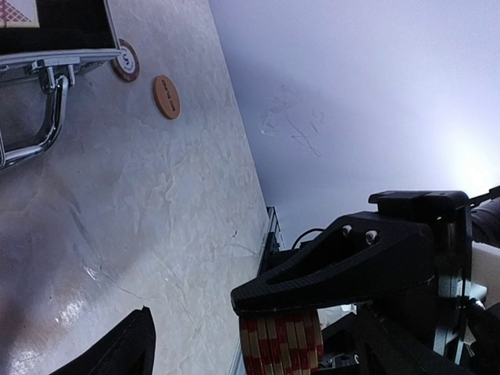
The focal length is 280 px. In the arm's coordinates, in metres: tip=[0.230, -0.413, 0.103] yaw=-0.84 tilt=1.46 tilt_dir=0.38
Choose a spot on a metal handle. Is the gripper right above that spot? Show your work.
Metal handle: pixel (55, 85)
Where the gripper would land: (254, 324)
Gap right in the image ≈ -0.090 m
Gap up in the image ≈ 0.077 m
Image right, in the arm's axes = (cos(yaw), sin(yaw)) = (cos(-0.84), sin(-0.84)) = (0.667, -0.745)
Image up, in the arm's axes = (-sin(yaw), cos(yaw)) = (0.745, 0.667)
Move = gap right × image right + gap up × image up = -0.090 × (0.667, -0.745) + 0.077 × (0.745, 0.667) = (-0.003, 0.118) m
Goal = tip + move = (0.230, -0.413) + (-0.003, 0.118) = (0.227, -0.295) m
Length of the move = √((-0.003)² + 0.118²) = 0.118 m
Lined up (within 0.02 m)? 0.118 ≥ 0.02, so no
